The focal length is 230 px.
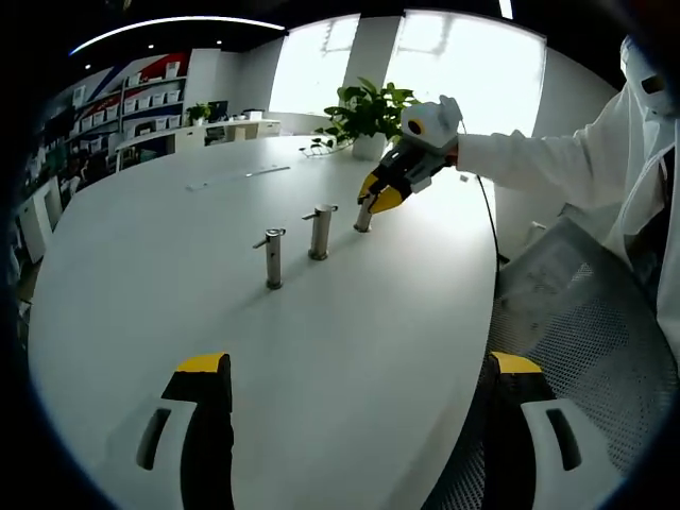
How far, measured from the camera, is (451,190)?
2.526ft

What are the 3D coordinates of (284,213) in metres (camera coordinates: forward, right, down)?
(0.358, -0.117, -0.078)

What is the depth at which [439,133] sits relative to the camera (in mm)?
253

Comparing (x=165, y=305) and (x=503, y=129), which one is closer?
(x=165, y=305)

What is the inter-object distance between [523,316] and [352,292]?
0.800ft

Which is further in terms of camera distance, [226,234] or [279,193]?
[279,193]

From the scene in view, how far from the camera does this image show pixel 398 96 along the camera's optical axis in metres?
0.705

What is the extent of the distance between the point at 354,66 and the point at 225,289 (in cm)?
323.9

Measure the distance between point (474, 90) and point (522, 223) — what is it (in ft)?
4.995

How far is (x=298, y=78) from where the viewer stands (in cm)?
280.3

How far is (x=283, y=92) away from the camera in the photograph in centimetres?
310.2

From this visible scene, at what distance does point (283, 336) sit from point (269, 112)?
4.627m

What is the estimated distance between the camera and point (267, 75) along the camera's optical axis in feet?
10.170

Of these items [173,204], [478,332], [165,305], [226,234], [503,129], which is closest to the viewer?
[165,305]

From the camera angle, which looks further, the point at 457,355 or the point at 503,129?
the point at 503,129

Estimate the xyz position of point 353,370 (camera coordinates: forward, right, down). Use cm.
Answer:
(16.8, -0.1, 9.0)

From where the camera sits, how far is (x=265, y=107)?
345.5cm

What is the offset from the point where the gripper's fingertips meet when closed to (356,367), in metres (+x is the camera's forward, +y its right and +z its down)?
(0.055, -0.002, 0.030)

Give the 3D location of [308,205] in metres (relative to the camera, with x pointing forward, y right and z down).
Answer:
(0.397, -0.083, -0.099)

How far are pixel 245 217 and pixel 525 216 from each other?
2532 mm

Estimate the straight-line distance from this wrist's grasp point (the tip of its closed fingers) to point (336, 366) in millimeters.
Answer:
62

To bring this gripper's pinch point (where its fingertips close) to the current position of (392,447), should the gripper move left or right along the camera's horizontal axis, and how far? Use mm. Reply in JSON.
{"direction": "right", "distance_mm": 24}

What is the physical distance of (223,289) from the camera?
0.668 feet

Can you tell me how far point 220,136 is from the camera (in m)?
3.101

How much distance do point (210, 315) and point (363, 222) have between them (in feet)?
0.809

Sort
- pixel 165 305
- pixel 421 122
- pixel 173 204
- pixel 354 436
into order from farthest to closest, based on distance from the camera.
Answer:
pixel 173 204 > pixel 421 122 > pixel 165 305 > pixel 354 436

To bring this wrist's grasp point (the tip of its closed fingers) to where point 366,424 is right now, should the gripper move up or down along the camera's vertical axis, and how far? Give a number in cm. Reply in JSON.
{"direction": "down", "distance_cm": 6.0}
